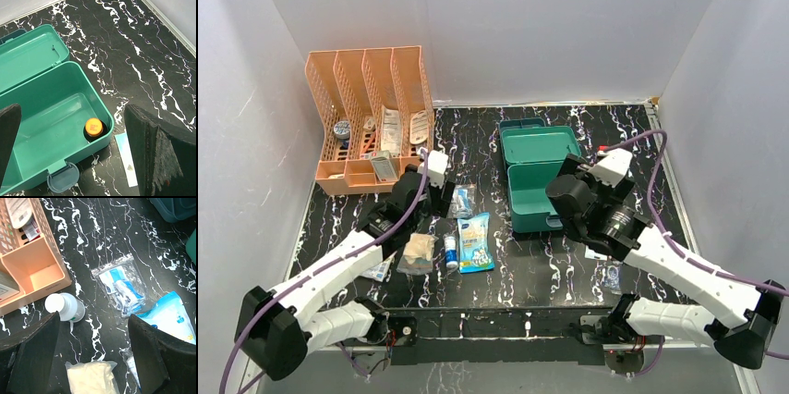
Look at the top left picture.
**My fingers vs the white-blue strip at x=126, y=159: how far apart, left to right?**
Right 9.7 centimetres

**Which direction and how far sideways to align the fingertips with the orange cap at x=94, y=127?**
Right 3.0 centimetres

**how far away is the white-blue strip at x=126, y=159 from the camera in this shot**
About 36.6 centimetres

